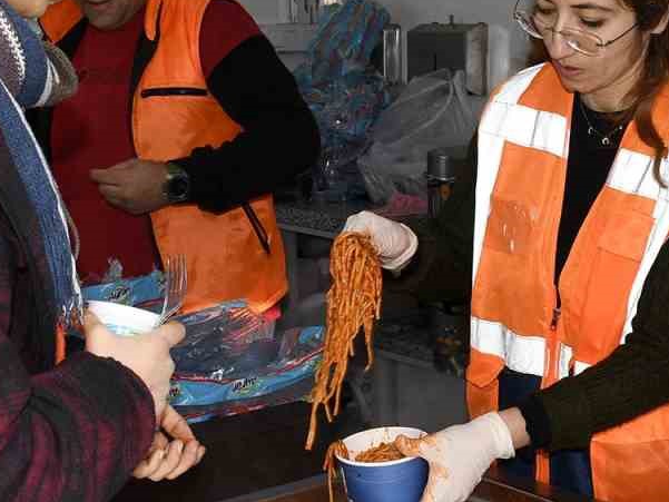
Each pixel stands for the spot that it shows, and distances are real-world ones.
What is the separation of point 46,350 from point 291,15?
197 inches

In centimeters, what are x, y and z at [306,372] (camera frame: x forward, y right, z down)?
(305, -6, 27)

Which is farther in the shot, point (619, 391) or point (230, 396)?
point (230, 396)

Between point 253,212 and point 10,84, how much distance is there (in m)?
2.51

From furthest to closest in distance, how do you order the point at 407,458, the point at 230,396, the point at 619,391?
the point at 230,396 → the point at 619,391 → the point at 407,458

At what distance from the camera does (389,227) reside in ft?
9.09

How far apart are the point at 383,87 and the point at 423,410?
1974 mm

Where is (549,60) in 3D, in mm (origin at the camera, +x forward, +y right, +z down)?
(2876, 459, -406)

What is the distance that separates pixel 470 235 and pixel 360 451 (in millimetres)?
910

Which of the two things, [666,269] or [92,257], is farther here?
[92,257]

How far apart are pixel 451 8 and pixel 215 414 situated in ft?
11.5

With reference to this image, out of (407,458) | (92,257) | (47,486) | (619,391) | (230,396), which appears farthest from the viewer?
(92,257)

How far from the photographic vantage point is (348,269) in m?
2.64

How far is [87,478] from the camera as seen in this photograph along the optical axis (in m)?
1.46

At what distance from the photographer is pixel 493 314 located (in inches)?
110

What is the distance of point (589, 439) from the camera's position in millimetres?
2539

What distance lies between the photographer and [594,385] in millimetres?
2404

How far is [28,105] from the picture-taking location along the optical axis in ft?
5.64

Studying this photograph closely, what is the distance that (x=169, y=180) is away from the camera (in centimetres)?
380

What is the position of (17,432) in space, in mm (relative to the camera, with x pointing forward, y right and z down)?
(1387, -311, 177)

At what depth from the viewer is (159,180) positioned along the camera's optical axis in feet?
12.4

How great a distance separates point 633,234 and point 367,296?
52 centimetres
